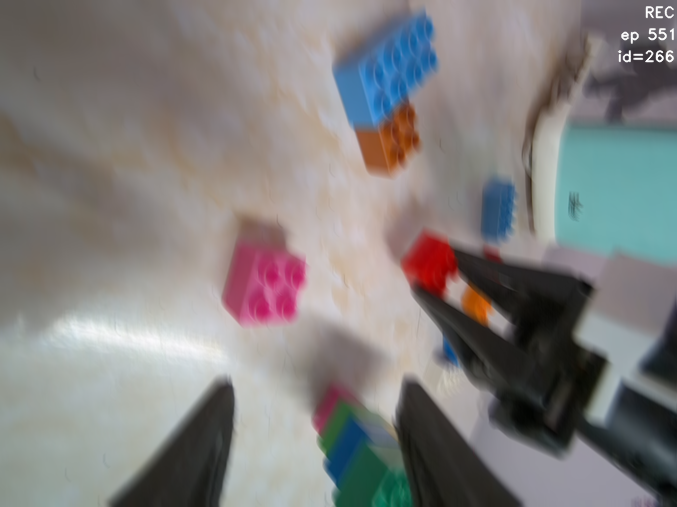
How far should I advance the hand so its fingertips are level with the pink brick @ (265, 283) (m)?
0.044
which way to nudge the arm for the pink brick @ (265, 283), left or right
left
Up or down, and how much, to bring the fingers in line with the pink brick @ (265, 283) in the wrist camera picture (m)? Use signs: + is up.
0.011
